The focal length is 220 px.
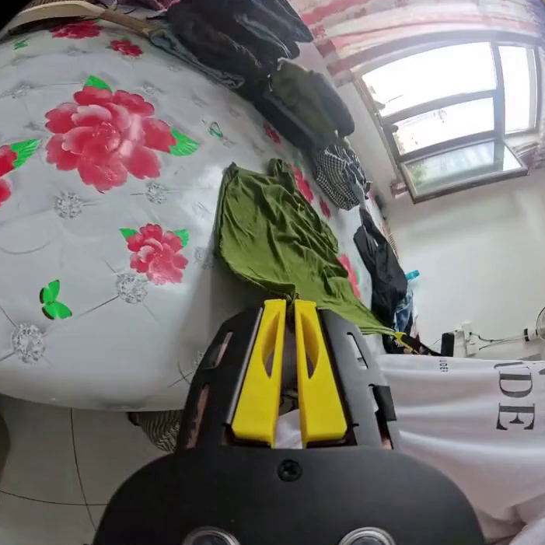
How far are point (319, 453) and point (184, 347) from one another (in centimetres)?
24.1

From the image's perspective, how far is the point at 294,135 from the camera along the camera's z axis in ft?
2.375

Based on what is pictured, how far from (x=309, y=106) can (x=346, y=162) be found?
287 millimetres

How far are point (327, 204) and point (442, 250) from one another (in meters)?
2.063

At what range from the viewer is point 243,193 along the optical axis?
43.3cm

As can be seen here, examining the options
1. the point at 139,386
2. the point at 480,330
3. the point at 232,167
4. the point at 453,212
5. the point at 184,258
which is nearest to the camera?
the point at 139,386

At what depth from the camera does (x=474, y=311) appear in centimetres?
163.8

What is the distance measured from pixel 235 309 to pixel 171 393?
0.515ft

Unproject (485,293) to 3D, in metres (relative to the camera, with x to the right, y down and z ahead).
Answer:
(2.218, 0.141, 1.594)

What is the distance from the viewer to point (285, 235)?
47.4 cm

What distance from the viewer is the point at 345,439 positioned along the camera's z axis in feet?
0.175

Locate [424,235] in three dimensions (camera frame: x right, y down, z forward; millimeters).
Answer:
(1801, -500, 2215)

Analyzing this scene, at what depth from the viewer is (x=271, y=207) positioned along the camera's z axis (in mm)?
471

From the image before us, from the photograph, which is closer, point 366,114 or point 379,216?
point 366,114

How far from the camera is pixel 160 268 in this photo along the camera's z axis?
0.854ft

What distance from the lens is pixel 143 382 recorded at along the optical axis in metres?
0.197

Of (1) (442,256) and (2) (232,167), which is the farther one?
(1) (442,256)
